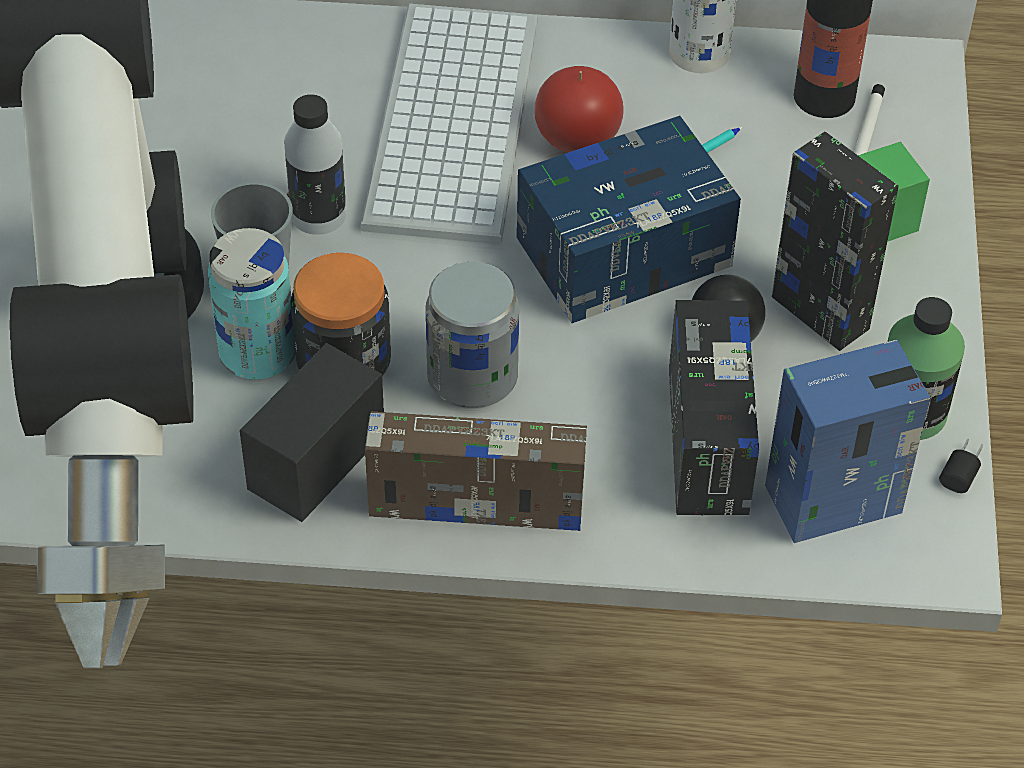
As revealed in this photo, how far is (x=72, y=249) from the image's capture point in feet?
5.32

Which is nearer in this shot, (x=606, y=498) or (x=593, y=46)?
(x=606, y=498)

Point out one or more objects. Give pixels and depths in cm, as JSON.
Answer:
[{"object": "marker", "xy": [870, 119], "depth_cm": 222.2}, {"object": "jar", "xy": [251, 303], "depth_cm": 194.2}]

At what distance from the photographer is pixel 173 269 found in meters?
2.01

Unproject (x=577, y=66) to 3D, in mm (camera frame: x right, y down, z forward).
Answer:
(61, -297, 2178)

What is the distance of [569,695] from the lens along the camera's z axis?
112.36 inches

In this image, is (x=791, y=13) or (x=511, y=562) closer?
(x=511, y=562)

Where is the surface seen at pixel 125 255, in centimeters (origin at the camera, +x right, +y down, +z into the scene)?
(-27.0, -9.0, 162.7)

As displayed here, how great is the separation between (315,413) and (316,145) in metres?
0.28

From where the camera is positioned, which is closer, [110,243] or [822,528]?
[110,243]

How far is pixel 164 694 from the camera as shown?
9.345ft

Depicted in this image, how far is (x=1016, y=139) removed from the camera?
346.7 centimetres

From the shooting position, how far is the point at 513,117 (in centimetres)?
221.5

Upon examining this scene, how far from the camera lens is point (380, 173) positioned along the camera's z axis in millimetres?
2166

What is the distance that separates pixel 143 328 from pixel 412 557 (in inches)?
16.35

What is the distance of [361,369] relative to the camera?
1930mm

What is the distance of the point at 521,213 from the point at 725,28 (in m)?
0.31

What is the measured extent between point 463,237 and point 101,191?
541 mm
